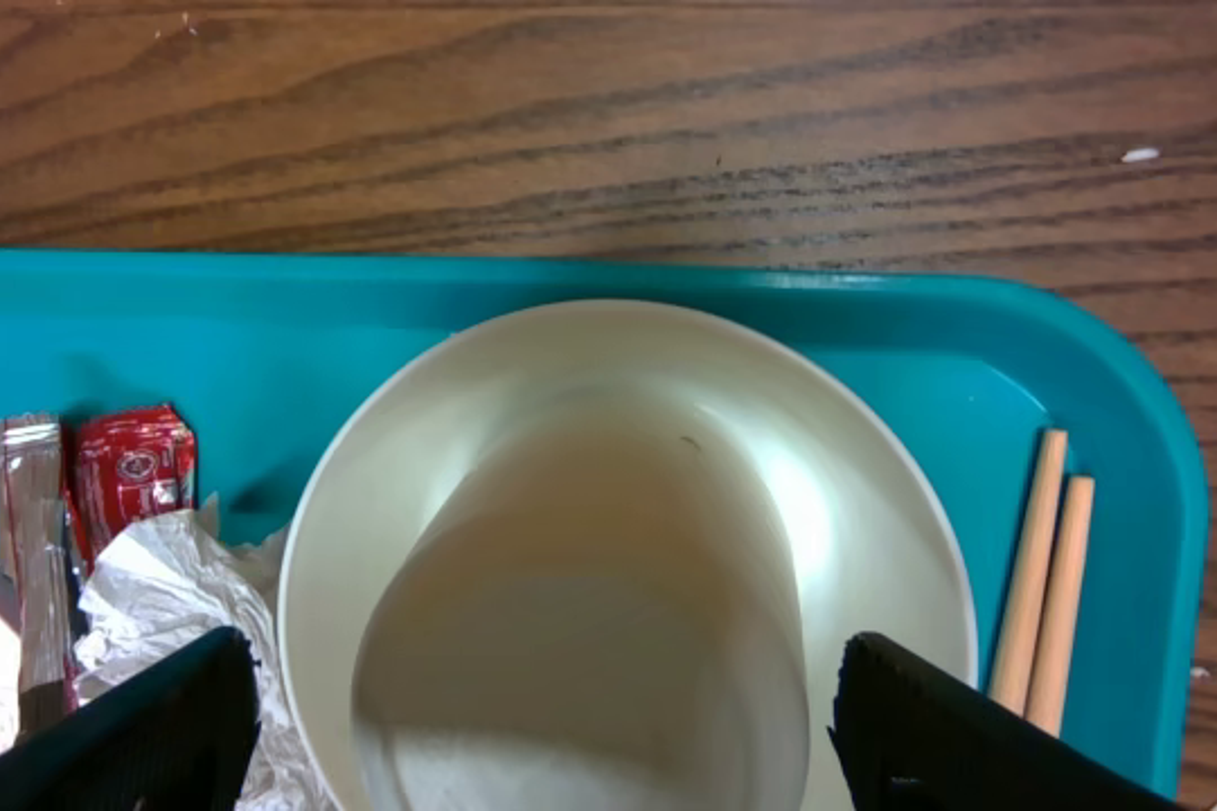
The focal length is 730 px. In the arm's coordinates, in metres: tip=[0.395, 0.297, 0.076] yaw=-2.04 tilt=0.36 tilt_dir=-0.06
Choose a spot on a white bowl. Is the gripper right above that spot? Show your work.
White bowl: pixel (616, 562)
Where the gripper would land: (542, 671)
Gap right in the image ≈ 0.010 m
Gap up in the image ≈ 0.018 m
Image right, in the arm's axes = (cos(yaw), sin(yaw)) = (cos(-2.04), sin(-2.04)) = (-0.452, -0.892)
Image up, in the arm's axes = (-sin(yaw), cos(yaw)) = (0.892, -0.452)
Move = gap right × image right + gap up × image up = 0.010 × (-0.452, -0.892) + 0.018 × (0.892, -0.452) = (0.012, -0.017) m
Goal = tip + move = (0.395, 0.297) + (0.012, -0.017) = (0.407, 0.280) m
Distance to move = √(0.012² + (-0.017)²) = 0.021 m
Lined up (within 0.02 m)? 0.021 ≥ 0.02, so no
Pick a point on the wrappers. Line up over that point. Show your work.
Wrappers: pixel (167, 598)
Where the gripper would land: (542, 671)
Gap right in the image ≈ -0.076 m
Gap up in the image ≈ -0.006 m (measured parallel to the ground, though from here the point appears above the landing spot)
Image right, in the arm's axes = (cos(yaw), sin(yaw)) = (cos(-2.04), sin(-2.04)) = (-0.452, -0.892)
Image up, in the arm's axes = (-sin(yaw), cos(yaw)) = (0.892, -0.452)
Move = gap right × image right + gap up × image up = -0.076 × (-0.452, -0.892) + (-0.006) × (0.892, -0.452) = (0.029, 0.071) m
Goal = tip + move = (0.395, 0.297) + (0.029, 0.071) = (0.424, 0.368) m
Distance to move = √(0.029² + 0.071²) = 0.077 m
Already lined up (within 0.02 m)? 0.077 ≥ 0.02, so no
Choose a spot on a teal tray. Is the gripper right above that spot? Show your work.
Teal tray: pixel (280, 316)
Where the gripper would land: (542, 671)
Gap right in the image ≈ -0.078 m
Gap up in the image ≈ 0.048 m
Image right, in the arm's axes = (cos(yaw), sin(yaw)) = (cos(-2.04), sin(-2.04)) = (-0.452, -0.892)
Image up, in the arm's axes = (-sin(yaw), cos(yaw)) = (0.892, -0.452)
Move = gap right × image right + gap up × image up = -0.078 × (-0.452, -0.892) + 0.048 × (0.892, -0.452) = (0.078, 0.048) m
Goal = tip + move = (0.395, 0.297) + (0.078, 0.048) = (0.473, 0.345) m
Distance to move = √(0.078² + 0.048²) = 0.092 m
Lined up (within 0.02 m)? 0.092 ≥ 0.02, so no
